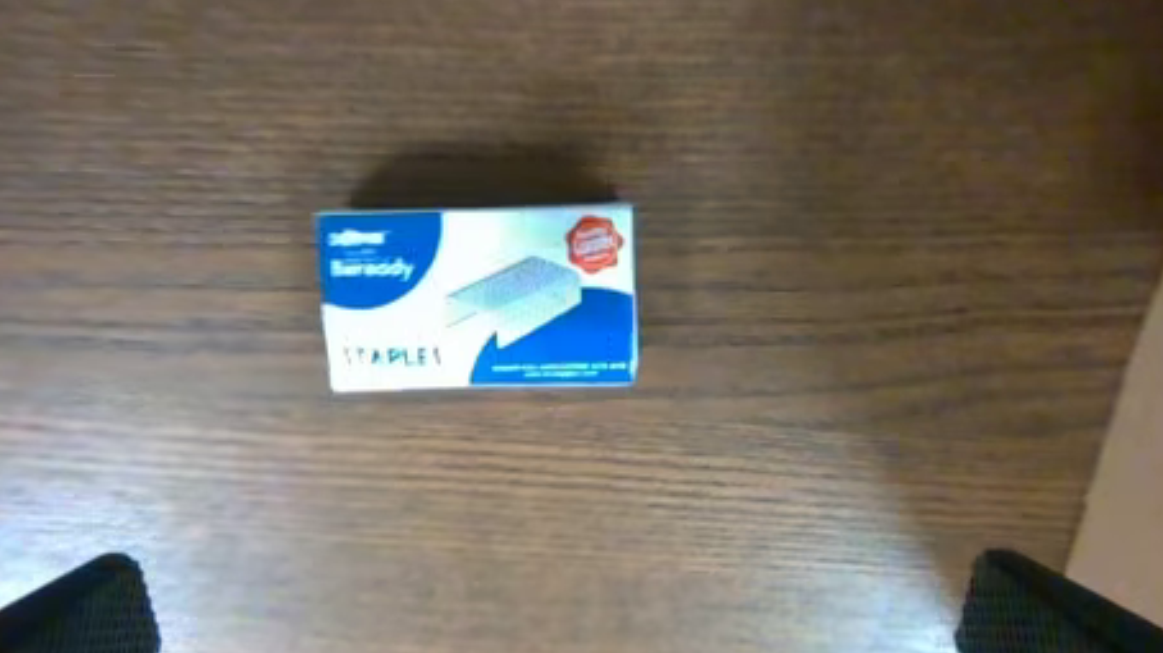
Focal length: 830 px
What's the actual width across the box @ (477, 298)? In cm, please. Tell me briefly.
Something like 2.9 cm.
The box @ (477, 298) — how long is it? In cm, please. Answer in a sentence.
It's 5.1 cm long.
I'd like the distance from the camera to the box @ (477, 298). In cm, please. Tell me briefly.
13.6 cm, roughly.
